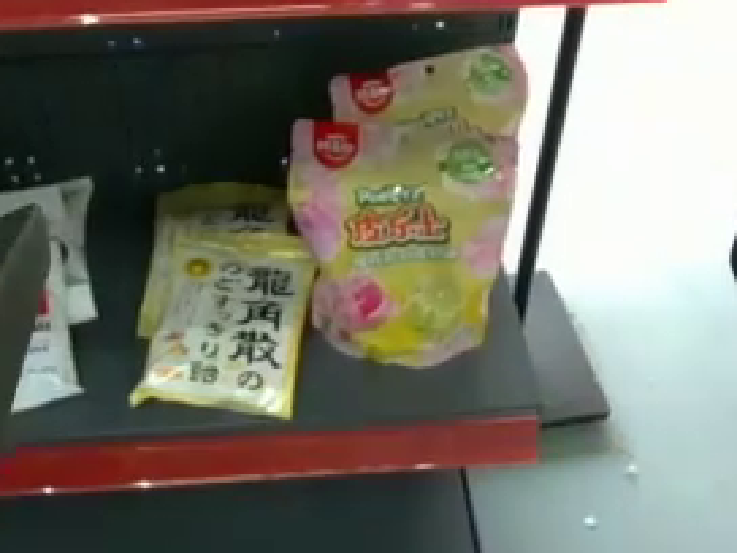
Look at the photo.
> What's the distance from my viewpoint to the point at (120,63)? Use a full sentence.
From the look of it, the point at (120,63) is 0.797 meters from the camera.
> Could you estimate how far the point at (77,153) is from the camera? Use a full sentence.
The point at (77,153) appears at a camera distance of 0.859 meters.
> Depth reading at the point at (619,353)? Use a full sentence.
In this image, the depth of the point at (619,353) is roughly 1.443 meters.
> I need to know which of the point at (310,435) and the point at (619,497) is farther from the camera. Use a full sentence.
Depth comparison of the point at (310,435) and the point at (619,497): the farther is the point at (619,497).
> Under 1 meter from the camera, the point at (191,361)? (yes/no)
Yes
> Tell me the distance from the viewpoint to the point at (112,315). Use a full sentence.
In camera coordinates, the point at (112,315) has a depth of 0.789 meters.
